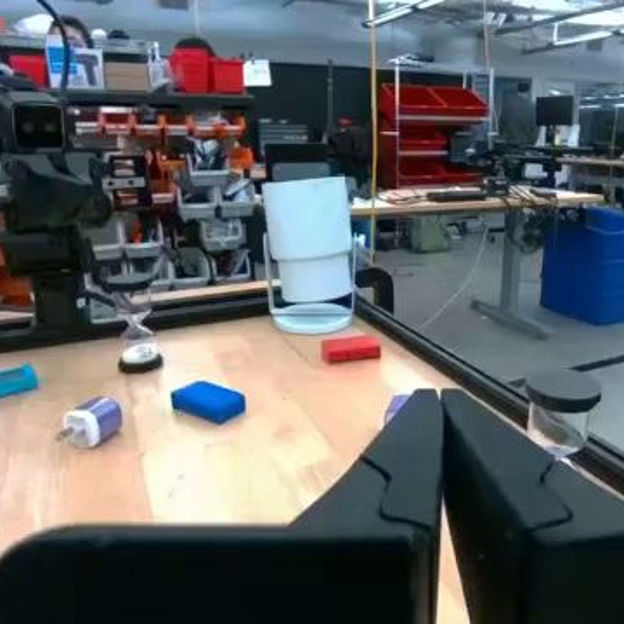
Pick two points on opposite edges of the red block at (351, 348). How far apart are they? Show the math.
Physical size ≈ 6.4 cm
Opposite edges: (322, 351), (379, 347)
Size in pixels = √((379 − 322)² + (351 − 347)²) = 57 px
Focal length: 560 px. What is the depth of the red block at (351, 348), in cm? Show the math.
Depth = focal length × physical size / size in pixels = 560 × 6.4 / 57 = 62.9 cm
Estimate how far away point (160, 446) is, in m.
0.461
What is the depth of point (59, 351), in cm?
66.0
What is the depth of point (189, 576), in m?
0.035
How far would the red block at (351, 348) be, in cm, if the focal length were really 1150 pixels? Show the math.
Depth = focal length × physical size / size in pixels = 1150 × 6.4 / 57 = 129.1 cm
